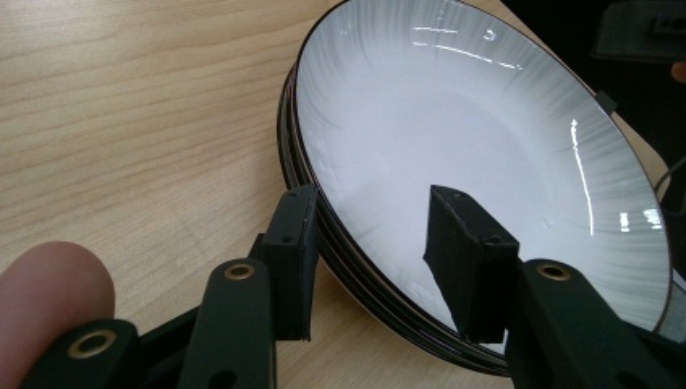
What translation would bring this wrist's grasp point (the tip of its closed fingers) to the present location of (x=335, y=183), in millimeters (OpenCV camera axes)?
(-12, -12, 23)

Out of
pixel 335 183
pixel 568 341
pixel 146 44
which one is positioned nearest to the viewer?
pixel 568 341

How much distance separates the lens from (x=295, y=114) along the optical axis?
0.338ft

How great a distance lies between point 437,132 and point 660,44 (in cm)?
11.0

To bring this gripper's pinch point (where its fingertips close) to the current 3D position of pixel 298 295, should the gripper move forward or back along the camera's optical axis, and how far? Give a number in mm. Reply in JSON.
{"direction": "back", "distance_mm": 42}

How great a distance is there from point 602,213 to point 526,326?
0.159 meters

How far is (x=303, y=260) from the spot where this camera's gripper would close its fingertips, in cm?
4.6

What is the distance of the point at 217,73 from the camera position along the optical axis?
0.172 m

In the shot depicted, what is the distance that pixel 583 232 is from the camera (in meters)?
0.184

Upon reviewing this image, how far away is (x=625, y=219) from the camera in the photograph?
0.180m

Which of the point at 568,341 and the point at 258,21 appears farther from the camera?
the point at 258,21

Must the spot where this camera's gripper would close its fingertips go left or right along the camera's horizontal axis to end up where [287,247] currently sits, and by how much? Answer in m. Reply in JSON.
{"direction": "left", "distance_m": 0.021}

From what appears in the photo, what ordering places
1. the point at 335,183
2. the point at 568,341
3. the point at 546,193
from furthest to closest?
the point at 546,193
the point at 335,183
the point at 568,341

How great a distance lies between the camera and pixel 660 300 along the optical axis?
146 millimetres

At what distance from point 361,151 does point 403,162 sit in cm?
2.5

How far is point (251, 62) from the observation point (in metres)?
0.184

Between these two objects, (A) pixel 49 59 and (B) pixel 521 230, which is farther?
(B) pixel 521 230

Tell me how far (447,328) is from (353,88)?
0.114m

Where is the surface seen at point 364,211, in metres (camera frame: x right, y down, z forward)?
(0.009, 0.007, 0.144)

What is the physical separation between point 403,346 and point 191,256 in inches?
3.52

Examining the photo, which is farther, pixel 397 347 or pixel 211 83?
pixel 211 83

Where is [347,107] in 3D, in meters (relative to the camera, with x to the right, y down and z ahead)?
(0.002, -0.040, 0.160)

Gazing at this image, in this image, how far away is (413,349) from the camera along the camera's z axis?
0.466ft

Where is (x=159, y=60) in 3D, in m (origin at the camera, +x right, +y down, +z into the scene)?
(-0.086, -0.063, 0.164)

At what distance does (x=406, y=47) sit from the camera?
7.29 inches

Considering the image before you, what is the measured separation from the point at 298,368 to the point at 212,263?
1.92 inches

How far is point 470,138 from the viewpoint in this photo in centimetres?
19.5
